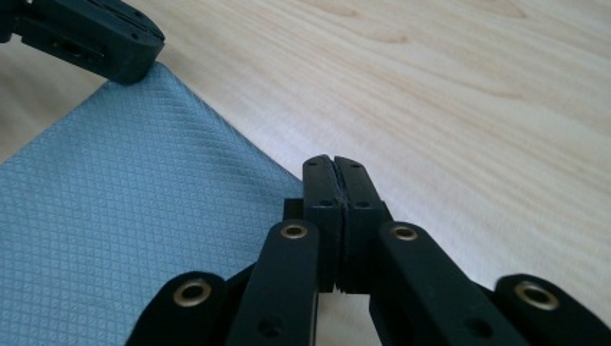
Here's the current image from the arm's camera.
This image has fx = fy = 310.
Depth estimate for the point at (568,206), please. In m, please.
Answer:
0.130 metres.
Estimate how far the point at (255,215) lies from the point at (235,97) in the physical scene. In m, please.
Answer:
0.067 metres.
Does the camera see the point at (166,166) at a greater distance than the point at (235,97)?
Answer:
Nope.
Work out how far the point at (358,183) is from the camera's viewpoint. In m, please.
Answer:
0.081 metres.
